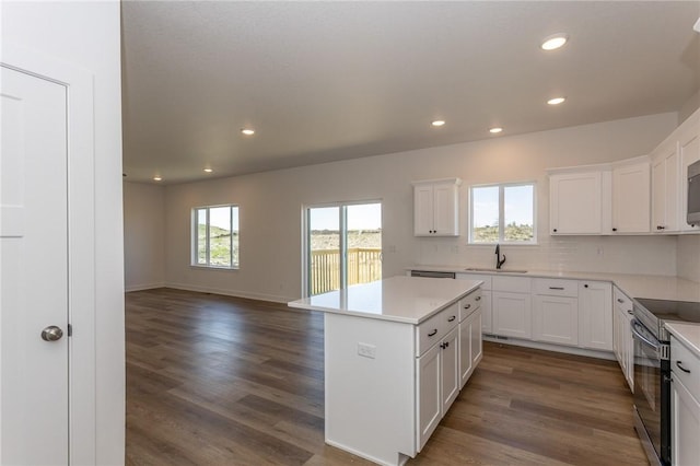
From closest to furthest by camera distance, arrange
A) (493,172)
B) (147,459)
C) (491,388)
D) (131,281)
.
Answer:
1. (147,459)
2. (491,388)
3. (493,172)
4. (131,281)

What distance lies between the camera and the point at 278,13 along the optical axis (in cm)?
202

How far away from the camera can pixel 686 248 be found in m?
3.46

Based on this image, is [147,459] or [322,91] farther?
[322,91]

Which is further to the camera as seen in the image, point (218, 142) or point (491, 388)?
point (218, 142)

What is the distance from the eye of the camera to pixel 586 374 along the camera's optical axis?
335 cm

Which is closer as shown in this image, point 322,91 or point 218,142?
point 322,91

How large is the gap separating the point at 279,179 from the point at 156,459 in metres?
5.43

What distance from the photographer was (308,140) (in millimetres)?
4746

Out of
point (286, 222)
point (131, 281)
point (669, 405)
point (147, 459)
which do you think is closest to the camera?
point (669, 405)

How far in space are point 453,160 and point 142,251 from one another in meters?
7.64

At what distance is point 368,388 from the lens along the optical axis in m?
2.11

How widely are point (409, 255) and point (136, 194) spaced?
692 cm

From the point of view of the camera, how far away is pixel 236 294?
763cm

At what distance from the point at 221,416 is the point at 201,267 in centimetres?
627

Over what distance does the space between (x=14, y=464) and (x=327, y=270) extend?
527 cm

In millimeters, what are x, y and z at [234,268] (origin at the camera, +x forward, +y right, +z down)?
(7770, -2603, 802)

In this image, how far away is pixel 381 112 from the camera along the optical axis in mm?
3664

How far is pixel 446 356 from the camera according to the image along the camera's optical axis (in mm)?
2410

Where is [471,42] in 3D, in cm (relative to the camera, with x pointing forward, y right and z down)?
(233, 82, -129)

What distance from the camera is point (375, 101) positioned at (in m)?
3.36

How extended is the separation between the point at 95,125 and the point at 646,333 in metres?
3.21

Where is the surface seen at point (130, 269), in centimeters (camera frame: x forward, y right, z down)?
(827, -526, 88)
